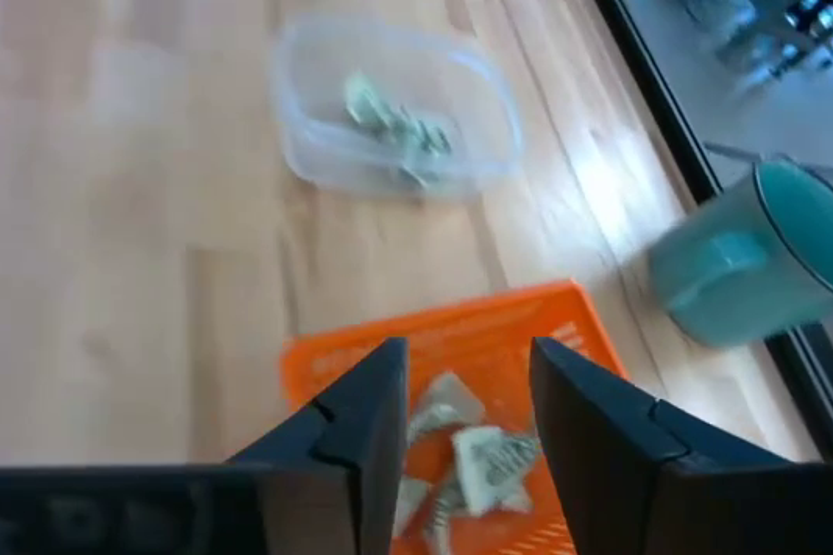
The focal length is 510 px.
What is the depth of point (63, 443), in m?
0.18
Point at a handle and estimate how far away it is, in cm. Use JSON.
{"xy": [740, 251], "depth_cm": 29.0}
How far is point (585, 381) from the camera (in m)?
0.09
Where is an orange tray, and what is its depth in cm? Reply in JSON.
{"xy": [467, 351], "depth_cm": 25.9}
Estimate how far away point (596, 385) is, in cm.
8.3
